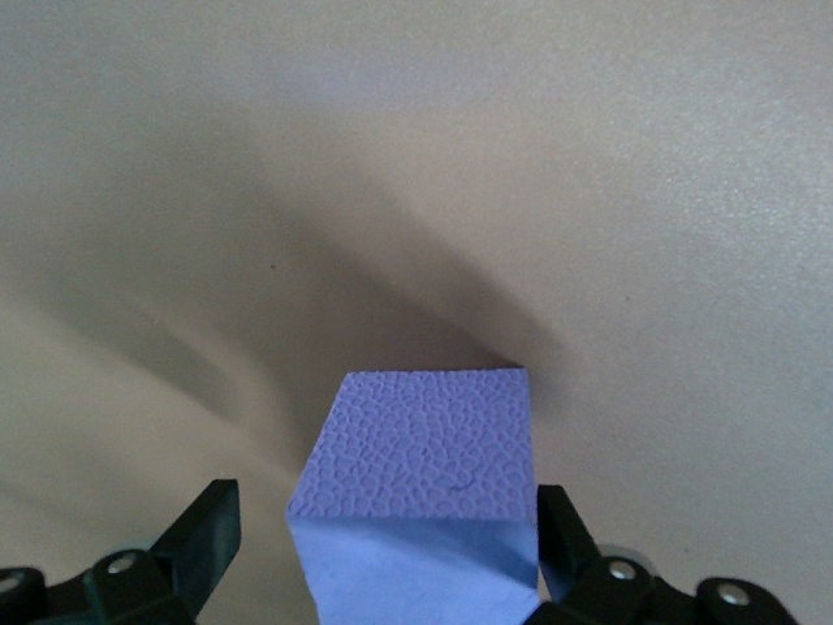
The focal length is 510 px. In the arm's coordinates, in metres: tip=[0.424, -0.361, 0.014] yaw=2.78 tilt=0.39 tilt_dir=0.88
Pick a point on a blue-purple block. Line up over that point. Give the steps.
Blue-purple block: pixel (411, 508)
Going straight down, the gripper lands at: (388, 508)
Error right in the picture ≈ 0.014 m
Error up in the picture ≈ 0.039 m
Picture right, in the arm's axes = (cos(yaw), sin(yaw)) = (cos(2.78), sin(2.78)) = (-0.935, 0.354)
Picture up, in the arm's axes = (-sin(yaw), cos(yaw)) = (-0.354, -0.935)
Move = error right * picture right + error up * picture up = 0.014 * (-0.935, 0.354) + 0.039 * (-0.354, -0.935) = (-0.027, -0.032) m
New position = tip + move = (0.424, -0.361) + (-0.027, -0.032) = (0.397, -0.393) m
Distance to move = sqrt((-0.027)^2 + (-0.032)^2) = 0.042 m
Lined up before moving (within 0.02 m)? 0.042 >= 0.02, so no
